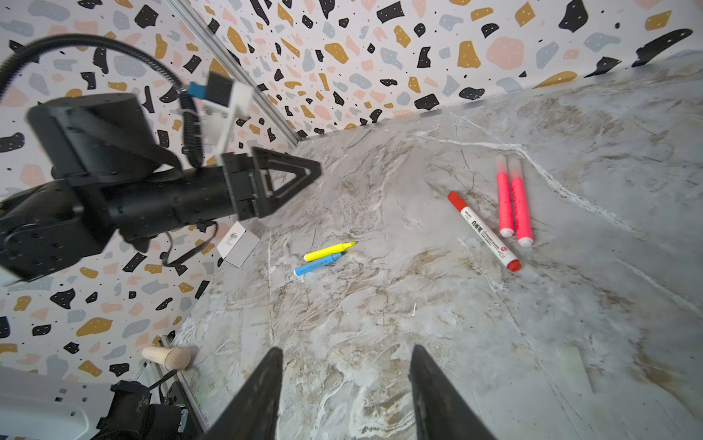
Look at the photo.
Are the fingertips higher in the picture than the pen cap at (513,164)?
No.

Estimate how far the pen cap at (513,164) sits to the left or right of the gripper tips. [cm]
Right by 25.2 cm.

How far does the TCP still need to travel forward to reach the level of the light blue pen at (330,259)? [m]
0.330 m.

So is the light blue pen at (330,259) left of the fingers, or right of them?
Left.

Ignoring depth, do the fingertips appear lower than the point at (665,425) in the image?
No.

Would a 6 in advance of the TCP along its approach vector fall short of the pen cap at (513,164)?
Yes.

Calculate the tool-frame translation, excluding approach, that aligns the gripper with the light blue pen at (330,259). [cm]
Left by 3.4 cm, down by 18.9 cm.

